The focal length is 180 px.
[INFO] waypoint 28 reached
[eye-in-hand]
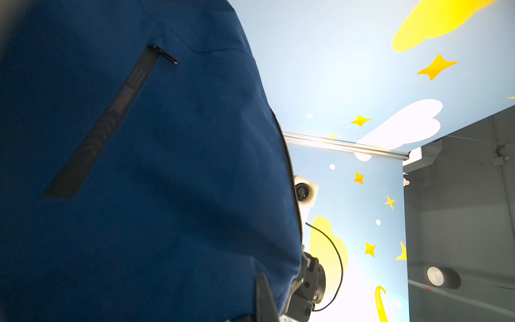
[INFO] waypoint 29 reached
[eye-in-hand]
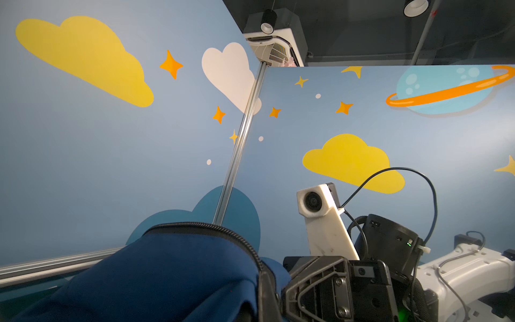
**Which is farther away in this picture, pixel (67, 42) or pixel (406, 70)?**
Pixel (406, 70)

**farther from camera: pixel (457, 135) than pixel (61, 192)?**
Yes

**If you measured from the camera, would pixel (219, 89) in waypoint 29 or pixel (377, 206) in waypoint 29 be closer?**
Pixel (377, 206) in waypoint 29

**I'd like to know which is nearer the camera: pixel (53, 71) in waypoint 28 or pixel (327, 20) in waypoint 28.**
Pixel (53, 71) in waypoint 28

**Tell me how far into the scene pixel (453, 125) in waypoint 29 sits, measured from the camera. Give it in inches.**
21.1 inches

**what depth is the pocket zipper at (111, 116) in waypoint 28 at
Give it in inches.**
4.0 inches

